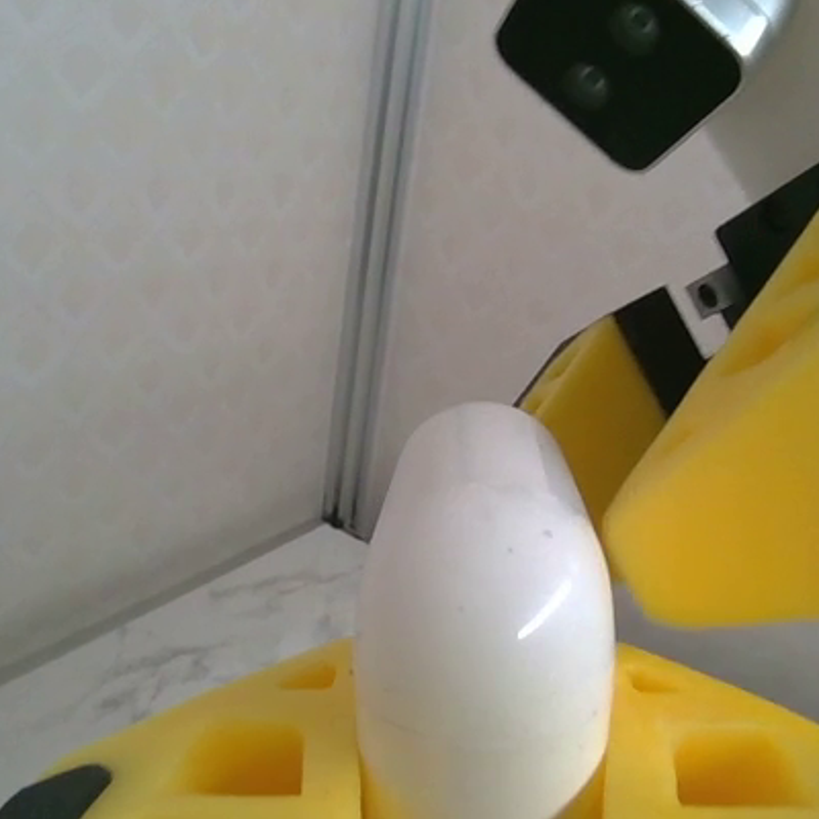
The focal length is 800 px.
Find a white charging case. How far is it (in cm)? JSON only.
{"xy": [484, 648], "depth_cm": 5.9}
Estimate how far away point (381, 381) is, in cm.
84.2
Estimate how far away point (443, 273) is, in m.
0.78
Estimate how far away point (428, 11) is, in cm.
71.1
